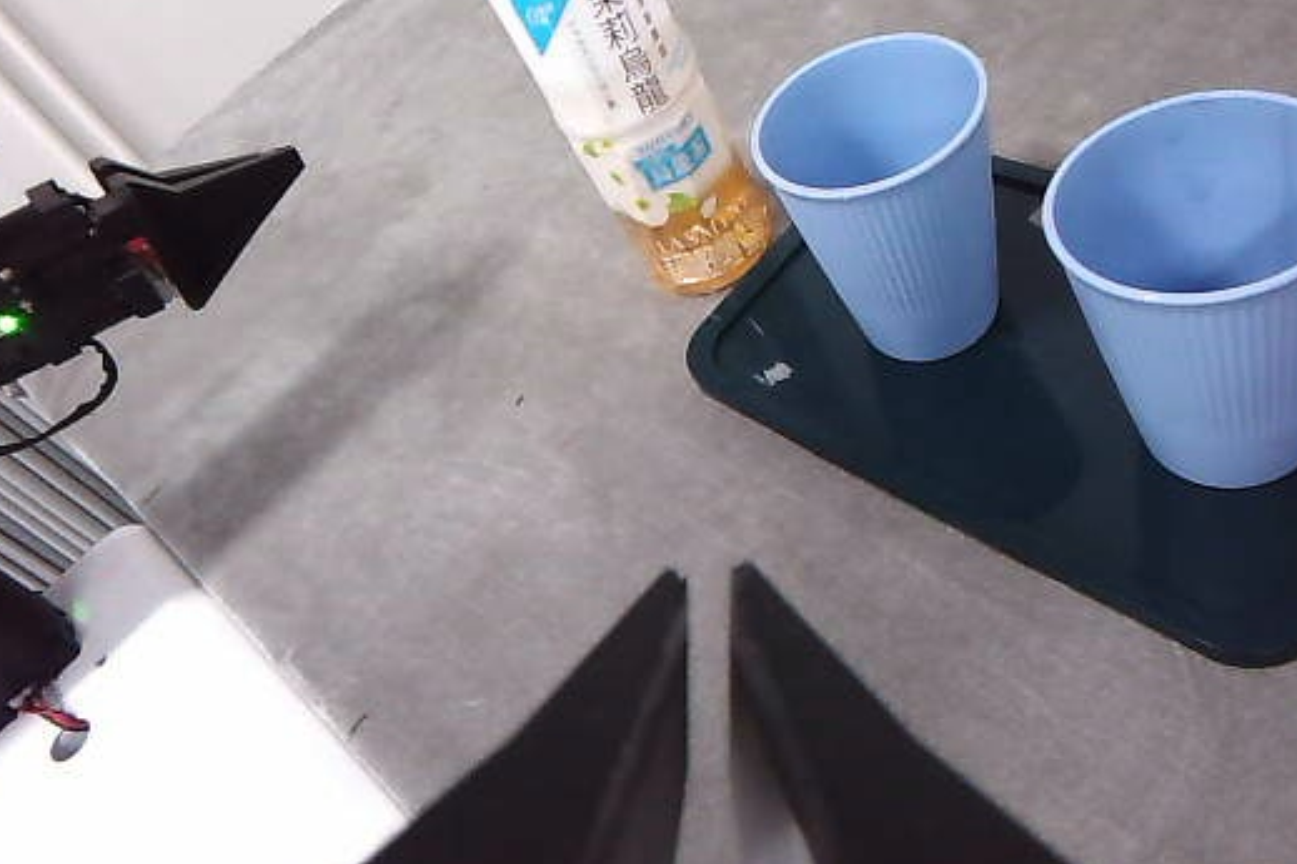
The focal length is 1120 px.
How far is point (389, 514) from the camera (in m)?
0.503
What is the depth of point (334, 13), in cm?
86.8
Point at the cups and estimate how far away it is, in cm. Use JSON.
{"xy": [885, 186], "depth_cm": 36.0}
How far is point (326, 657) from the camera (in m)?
0.463
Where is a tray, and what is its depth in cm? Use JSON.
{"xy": [1010, 464], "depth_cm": 39.8}
